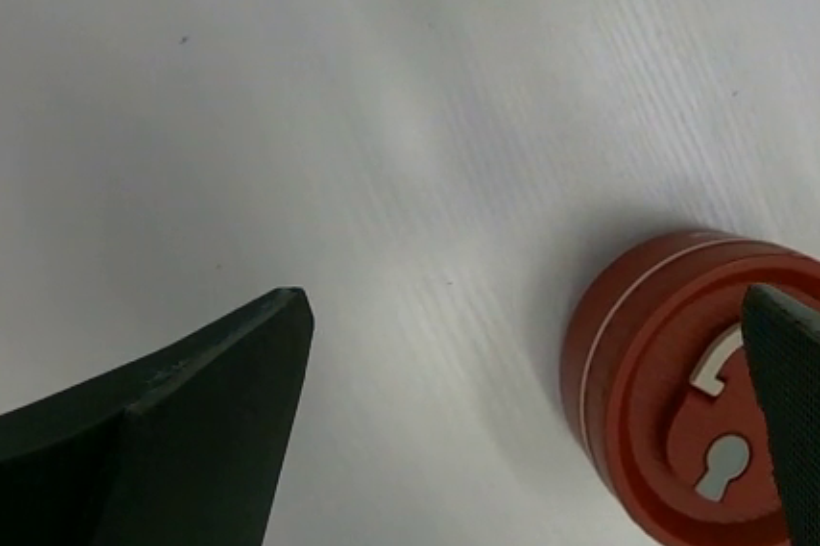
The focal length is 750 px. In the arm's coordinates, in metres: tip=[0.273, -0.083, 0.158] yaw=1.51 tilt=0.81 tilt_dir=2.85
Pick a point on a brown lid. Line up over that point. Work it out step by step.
Brown lid: at (655, 389)
Going straight down, the gripper lands at: (434, 224)
Error right in the picture ~ 0.070 m
Error up in the picture ~ -0.053 m
Picture right, in the arm's axes = (cos(yaw), sin(yaw)) = (cos(1.51), sin(1.51)) = (0.061, 0.998)
Picture up, in the arm's axes = (-sin(yaw), cos(yaw)) = (-0.998, 0.061)
Move = error right * picture right + error up * picture up = 0.070 * (0.061, 0.998) + (-0.053) * (-0.998, 0.061) = (0.057, 0.067) m
Target = tip + move = (0.273, -0.083) + (0.057, 0.067) = (0.330, -0.016) m
Distance to move = sqrt(0.057**2 + 0.067**2) = 0.088 m
Lined up before the move (within 0.02 m)? 0.088 >= 0.02, so no
